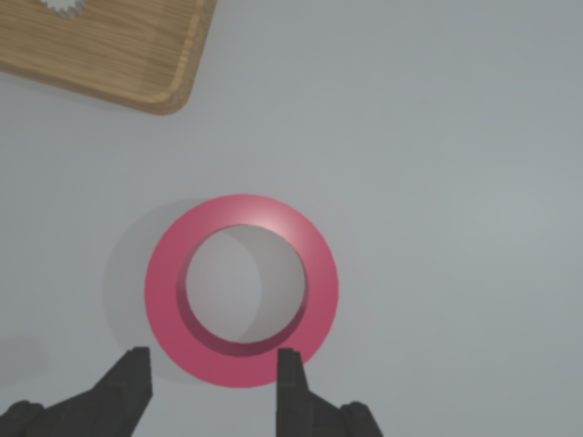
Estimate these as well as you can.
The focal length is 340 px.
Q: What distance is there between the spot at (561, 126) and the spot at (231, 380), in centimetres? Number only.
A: 27.5
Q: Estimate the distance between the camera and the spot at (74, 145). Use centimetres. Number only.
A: 21.3
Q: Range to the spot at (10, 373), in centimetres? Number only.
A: 20.6
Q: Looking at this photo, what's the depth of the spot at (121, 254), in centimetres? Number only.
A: 21.3
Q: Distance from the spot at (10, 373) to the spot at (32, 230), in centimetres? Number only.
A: 8.8
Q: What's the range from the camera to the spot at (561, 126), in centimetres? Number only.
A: 23.5
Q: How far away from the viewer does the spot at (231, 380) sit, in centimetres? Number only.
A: 19.1
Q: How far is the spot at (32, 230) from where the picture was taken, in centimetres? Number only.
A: 20.9
